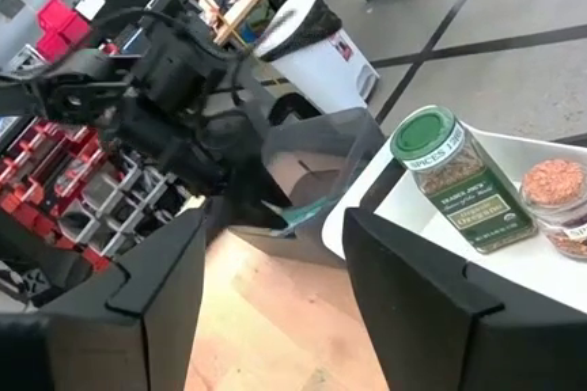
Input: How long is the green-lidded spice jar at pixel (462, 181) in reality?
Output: The estimated length of the green-lidded spice jar at pixel (462, 181) is 11.2 centimeters.
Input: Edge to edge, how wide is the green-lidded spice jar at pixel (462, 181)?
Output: To fit around the green-lidded spice jar at pixel (462, 181), the fingers should spread 4.5 centimeters.
